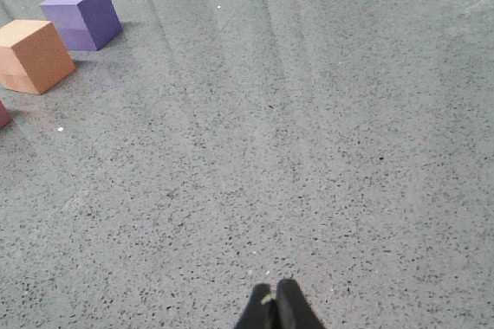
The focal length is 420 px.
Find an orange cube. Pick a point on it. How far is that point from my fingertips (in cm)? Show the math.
Where the fingertips would meet: at (282, 313), depth ≈ 11.7 cm
Orange cube: at (35, 60), depth ≈ 47.2 cm
Ahead = object depth - fingertip depth = 47.2 - 11.7 = 35.5 cm
Right of the fingertips ≈ -27.1 cm
Down from the fingertips ≈ -18.5 cm
Straight-line distance = sqrt(ahead^2 + right^2 + down^2) = sqrt(35.5^2 + (-27.1)^2 + (-18.5)^2) = 48.3 cm
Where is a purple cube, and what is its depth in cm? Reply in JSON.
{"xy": [87, 23], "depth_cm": 53.6}
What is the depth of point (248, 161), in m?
0.34
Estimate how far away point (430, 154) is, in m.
0.30
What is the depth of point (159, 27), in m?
0.58
